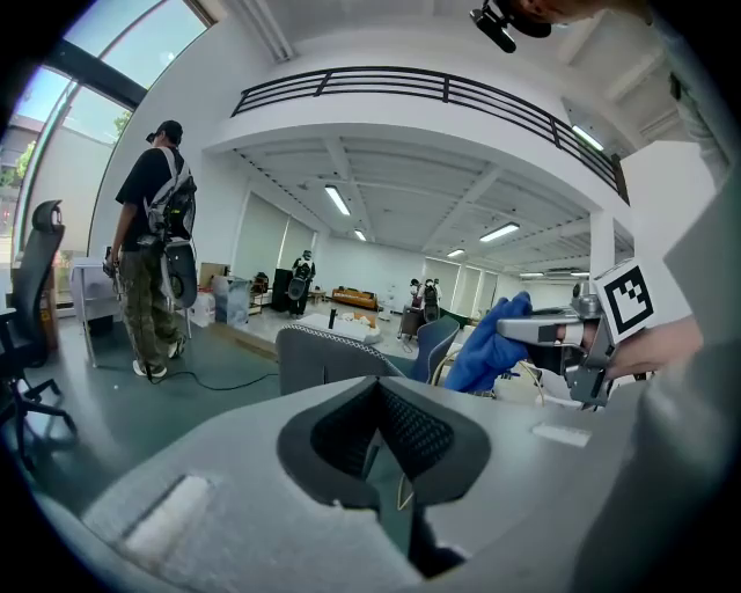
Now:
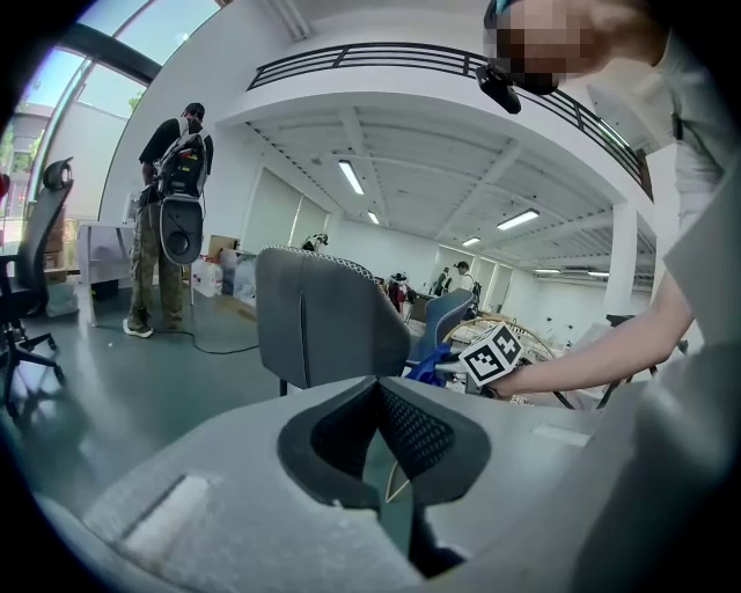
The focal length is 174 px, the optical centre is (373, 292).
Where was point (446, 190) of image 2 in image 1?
[429, 208]
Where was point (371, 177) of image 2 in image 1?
[356, 199]
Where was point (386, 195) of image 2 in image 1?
[371, 214]
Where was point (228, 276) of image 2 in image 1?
[221, 303]
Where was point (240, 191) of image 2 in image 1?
[228, 217]
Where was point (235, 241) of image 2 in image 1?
[225, 267]
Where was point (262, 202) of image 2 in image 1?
[250, 226]
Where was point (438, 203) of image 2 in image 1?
[422, 219]
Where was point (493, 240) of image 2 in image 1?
[477, 250]
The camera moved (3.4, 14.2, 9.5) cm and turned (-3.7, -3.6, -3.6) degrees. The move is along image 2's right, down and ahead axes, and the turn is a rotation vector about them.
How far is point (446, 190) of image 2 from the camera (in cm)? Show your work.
Same point in image 1: (429, 208)
Lens distortion: too large to triangulate
Depth by eye ≈ 290.5 cm
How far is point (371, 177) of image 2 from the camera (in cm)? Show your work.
Same point in image 1: (356, 199)
Lens distortion: too large to triangulate
Depth by eye ≈ 308.5 cm
